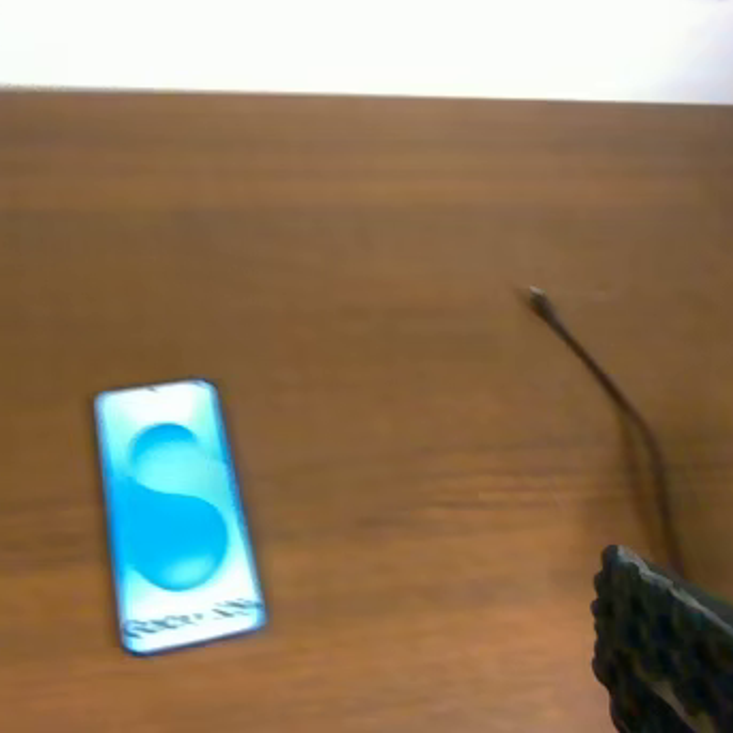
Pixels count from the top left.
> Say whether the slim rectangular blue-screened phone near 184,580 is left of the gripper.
Yes
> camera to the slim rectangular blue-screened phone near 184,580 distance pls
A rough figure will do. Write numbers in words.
Three hundred seventy-six millimetres
